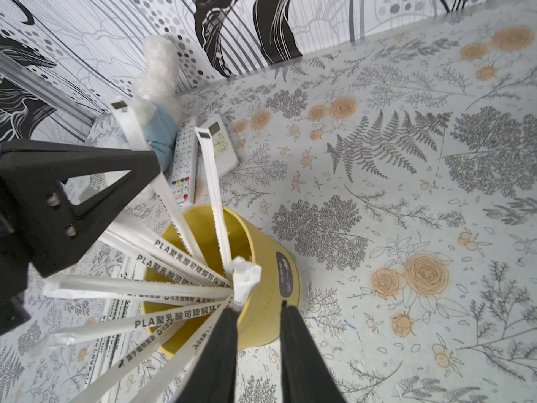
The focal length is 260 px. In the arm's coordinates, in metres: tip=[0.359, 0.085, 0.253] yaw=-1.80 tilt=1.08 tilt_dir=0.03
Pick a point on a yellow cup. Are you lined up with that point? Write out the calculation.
Yellow cup: pixel (258, 322)
Spot straight below the gripper: (353, 337)
Offset right in the image ≈ -0.046 m
Offset up in the image ≈ 0.006 m
Image right, in the arm's axes = (cos(yaw), sin(yaw)) = (cos(-1.80), sin(-1.80)) = (-0.227, -0.974)
Image up, in the arm's axes = (-sin(yaw), cos(yaw)) = (0.974, -0.227)
Move = offset right * image right + offset up * image up = -0.046 * (-0.227, -0.974) + 0.006 * (0.974, -0.227) = (0.016, 0.043) m
Goal = tip + move = (0.359, 0.085) + (0.016, 0.043) = (0.375, 0.128) m
Distance to move = sqrt(0.016^2 + 0.043^2) = 0.046 m
Lined up (within 0.02 m)? 0.046 >= 0.02, so no
